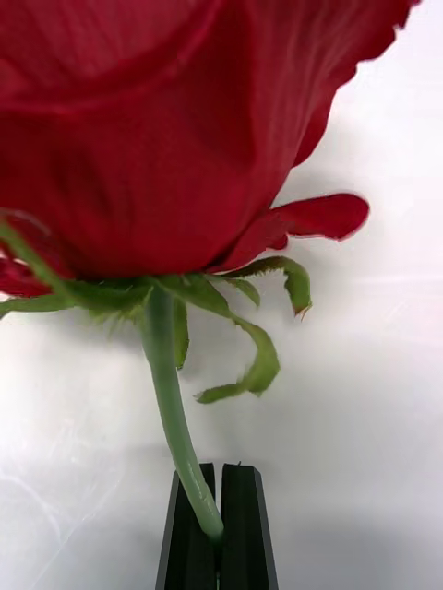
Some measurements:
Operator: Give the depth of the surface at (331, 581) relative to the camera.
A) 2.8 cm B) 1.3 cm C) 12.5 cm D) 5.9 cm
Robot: C
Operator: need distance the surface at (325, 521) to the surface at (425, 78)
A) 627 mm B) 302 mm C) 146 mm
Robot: C
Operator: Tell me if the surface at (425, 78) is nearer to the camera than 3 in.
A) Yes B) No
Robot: B
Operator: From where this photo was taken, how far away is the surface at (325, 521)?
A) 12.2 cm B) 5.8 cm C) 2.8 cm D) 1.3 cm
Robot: A
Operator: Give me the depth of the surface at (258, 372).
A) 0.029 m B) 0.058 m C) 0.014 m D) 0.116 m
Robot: D
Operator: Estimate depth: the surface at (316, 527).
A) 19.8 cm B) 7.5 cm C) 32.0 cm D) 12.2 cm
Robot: D
